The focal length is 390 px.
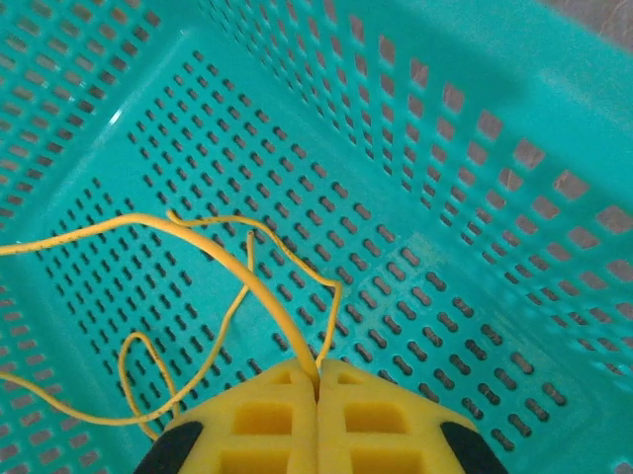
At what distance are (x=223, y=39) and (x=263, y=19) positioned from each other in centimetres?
7.5

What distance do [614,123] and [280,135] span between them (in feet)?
0.52

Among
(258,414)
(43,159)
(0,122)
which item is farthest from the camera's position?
(43,159)

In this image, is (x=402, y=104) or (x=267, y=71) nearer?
(x=402, y=104)

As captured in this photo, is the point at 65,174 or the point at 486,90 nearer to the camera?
the point at 486,90

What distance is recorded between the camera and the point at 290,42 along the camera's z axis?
0.463 feet

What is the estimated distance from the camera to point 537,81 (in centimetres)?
6.8

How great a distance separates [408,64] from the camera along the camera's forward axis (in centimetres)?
9.1

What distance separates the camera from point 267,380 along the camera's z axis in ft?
0.26

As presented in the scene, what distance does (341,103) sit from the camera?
5.73 inches

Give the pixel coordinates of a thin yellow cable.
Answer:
(228, 258)

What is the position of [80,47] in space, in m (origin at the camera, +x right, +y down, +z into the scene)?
(-0.127, -0.099, 0.203)

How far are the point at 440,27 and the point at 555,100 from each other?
0.03 meters

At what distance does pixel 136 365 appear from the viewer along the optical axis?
210 mm

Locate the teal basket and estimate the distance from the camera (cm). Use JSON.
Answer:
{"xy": [465, 129], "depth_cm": 9.3}

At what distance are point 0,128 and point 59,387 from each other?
14.3 centimetres

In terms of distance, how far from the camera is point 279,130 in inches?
7.97

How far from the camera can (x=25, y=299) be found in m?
0.23

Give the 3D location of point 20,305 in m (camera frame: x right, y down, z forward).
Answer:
(-0.179, 0.043, 0.228)
